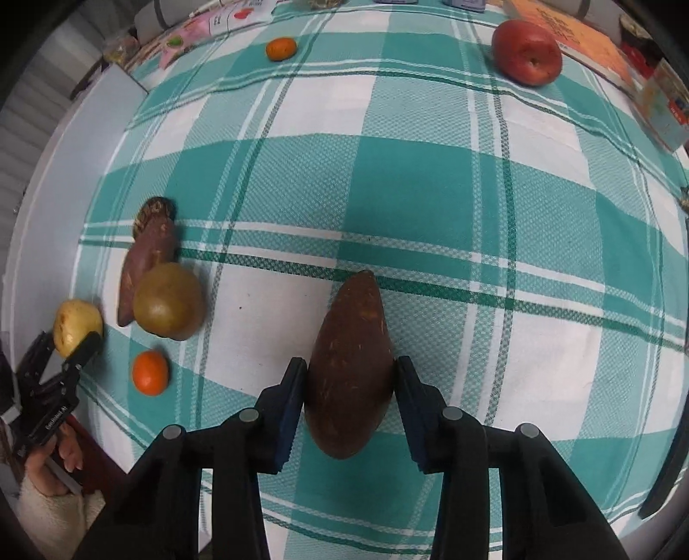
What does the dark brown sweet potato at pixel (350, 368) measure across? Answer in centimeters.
3.5
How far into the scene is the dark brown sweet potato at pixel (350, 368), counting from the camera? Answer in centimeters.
10.2
